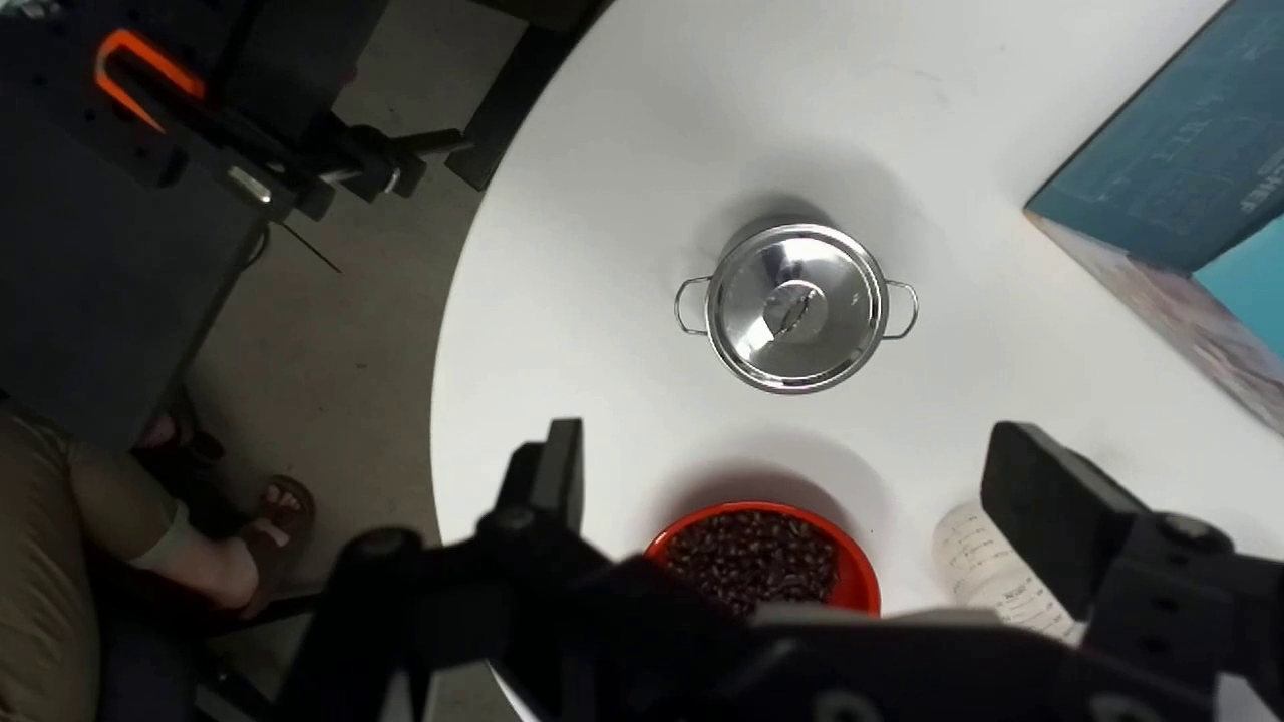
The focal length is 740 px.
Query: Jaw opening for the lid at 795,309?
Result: 9.6cm wide.
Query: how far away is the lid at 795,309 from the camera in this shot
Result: 40.9cm, roughly.
